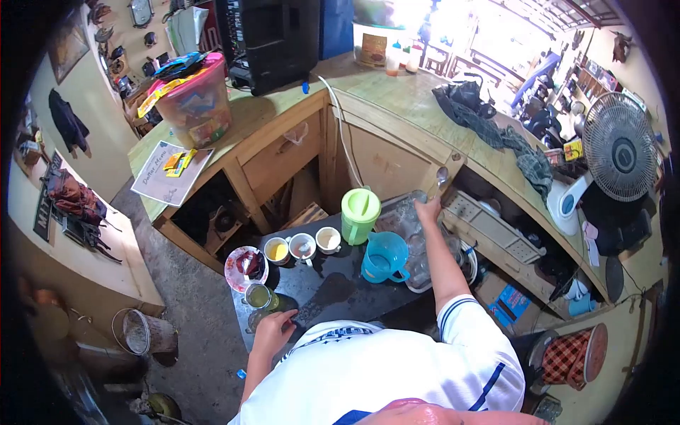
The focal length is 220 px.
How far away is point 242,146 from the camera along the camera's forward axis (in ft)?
2.002

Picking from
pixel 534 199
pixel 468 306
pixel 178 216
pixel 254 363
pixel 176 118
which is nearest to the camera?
pixel 468 306

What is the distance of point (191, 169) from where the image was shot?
527 millimetres

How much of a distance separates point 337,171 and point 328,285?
661mm

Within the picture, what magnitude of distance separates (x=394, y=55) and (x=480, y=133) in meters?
0.527

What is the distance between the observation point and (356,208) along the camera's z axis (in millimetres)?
612

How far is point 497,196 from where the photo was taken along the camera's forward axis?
0.844 meters

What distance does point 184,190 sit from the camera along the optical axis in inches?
19.06

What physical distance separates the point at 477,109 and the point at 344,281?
85.3 cm

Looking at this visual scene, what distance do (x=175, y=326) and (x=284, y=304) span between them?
1370 mm

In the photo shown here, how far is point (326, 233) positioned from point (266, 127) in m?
0.406

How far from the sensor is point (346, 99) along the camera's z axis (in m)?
0.768

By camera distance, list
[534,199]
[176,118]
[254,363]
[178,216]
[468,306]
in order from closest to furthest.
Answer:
[468,306] → [254,363] → [176,118] → [534,199] → [178,216]

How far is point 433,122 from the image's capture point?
0.693 metres

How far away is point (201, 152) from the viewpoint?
0.556 m

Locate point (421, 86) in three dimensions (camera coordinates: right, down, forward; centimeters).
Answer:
(35.5, -55.4, 85.2)

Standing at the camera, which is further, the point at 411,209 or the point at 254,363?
the point at 411,209

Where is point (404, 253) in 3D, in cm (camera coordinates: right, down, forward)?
(16.6, 12.9, 58.7)

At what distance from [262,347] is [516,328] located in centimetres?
157.3

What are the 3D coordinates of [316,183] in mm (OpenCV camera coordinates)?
(-171, -140, 1306)

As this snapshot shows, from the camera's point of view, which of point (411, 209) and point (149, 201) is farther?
point (411, 209)

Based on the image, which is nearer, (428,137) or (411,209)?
(428,137)

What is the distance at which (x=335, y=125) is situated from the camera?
3.023 feet
